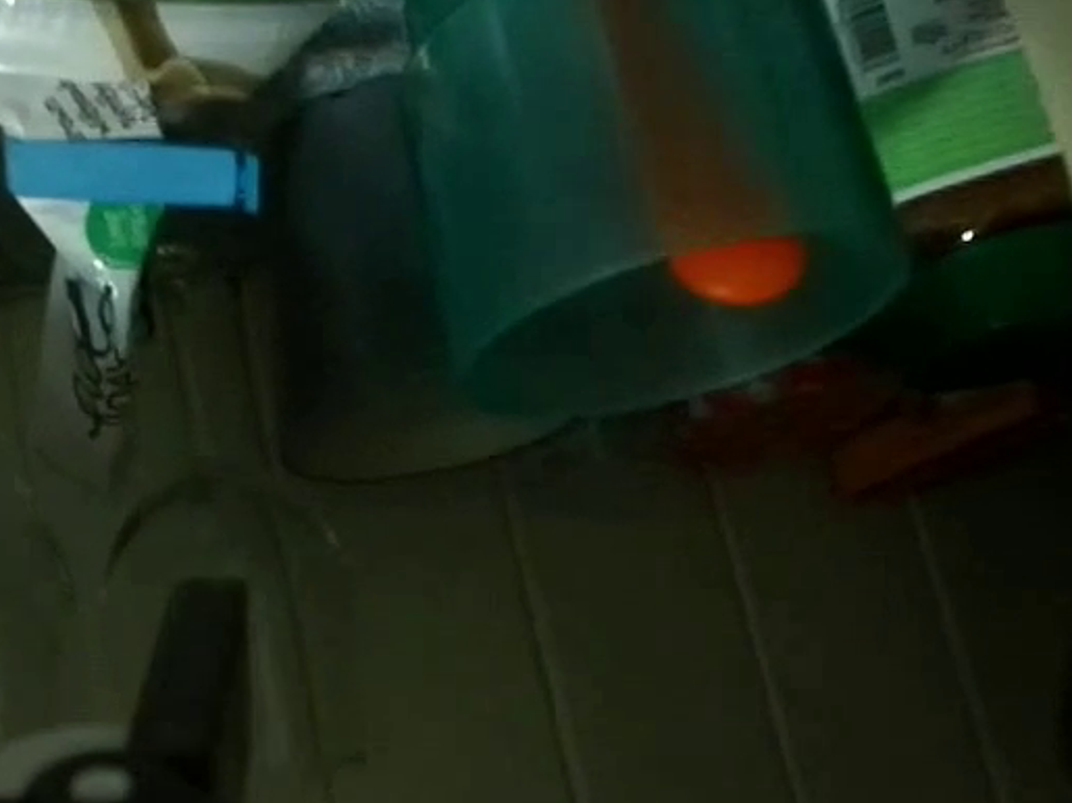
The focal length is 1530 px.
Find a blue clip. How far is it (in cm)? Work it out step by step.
Pixel: (130, 173)
Edge pixels: (7, 164), (259, 181)
Span in pixels = √((259 - 7)² + (181 - 164)²) = 253 px
True span ≈ 5.6 cm
Depth = focal length × true span / span in pixels = 1530 × 5.6 / 253 = 33.9 cm
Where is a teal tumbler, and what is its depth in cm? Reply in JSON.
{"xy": [665, 236], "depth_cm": 25.3}
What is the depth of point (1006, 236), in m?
0.402
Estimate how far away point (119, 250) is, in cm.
35.0
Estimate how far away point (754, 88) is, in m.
0.265
